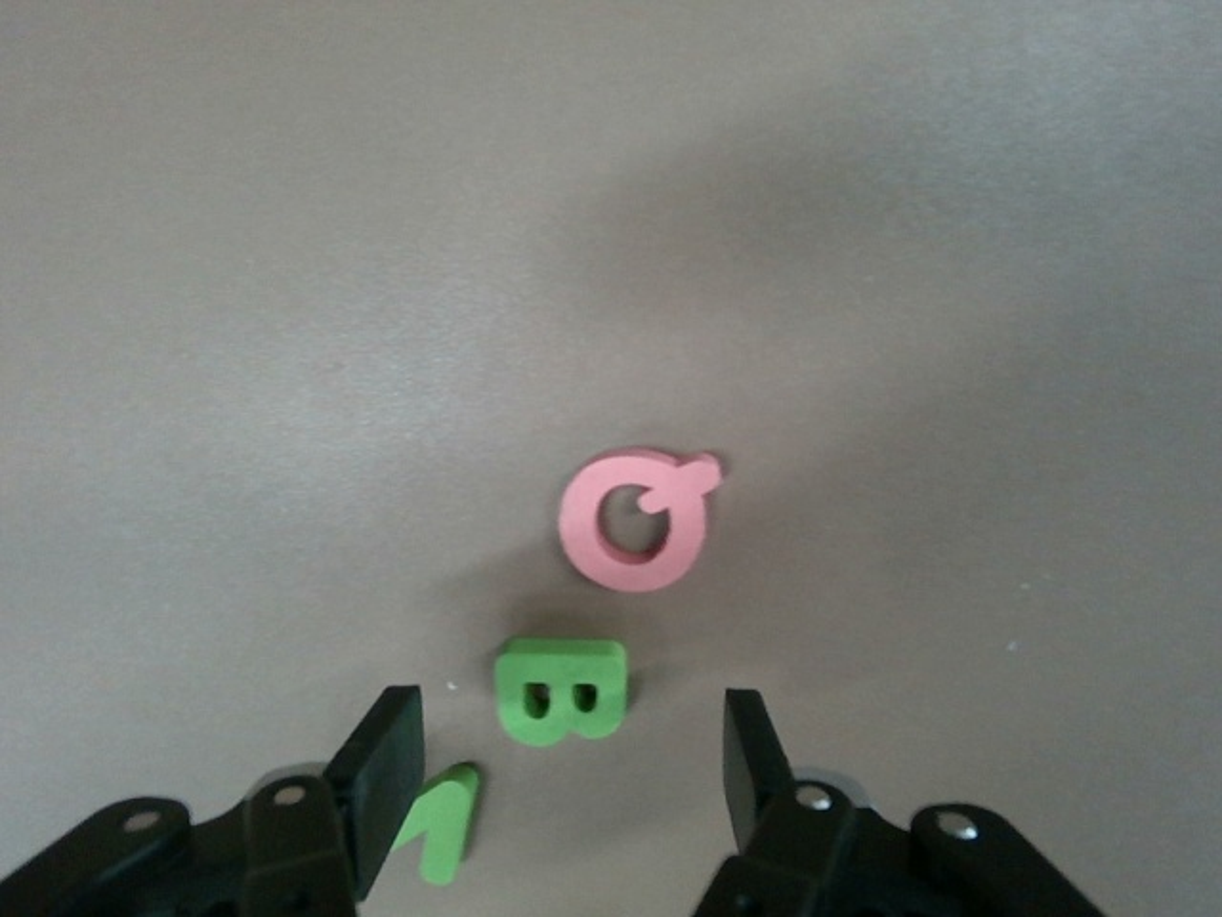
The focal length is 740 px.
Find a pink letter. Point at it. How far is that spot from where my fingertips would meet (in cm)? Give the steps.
Where the fingertips would meet: at (570, 746), depth ~ 16.4 cm
Pink letter: at (676, 486), depth ~ 16.4 cm
Forward = object depth - fingertip depth = 16.4 - 16.4 = 0.0 cm
Right of the fingertips ~ 2.4 cm
Down from the fingertips ~ -5.8 cm
Straight-line distance = sqrt(forward**2 + right**2 + down**2) = sqrt(0.0**2 + 2.4**2 + (-5.8)**2) = 6.3 cm
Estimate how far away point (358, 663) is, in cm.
18.8
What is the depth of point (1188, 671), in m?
0.173
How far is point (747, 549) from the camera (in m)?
0.174
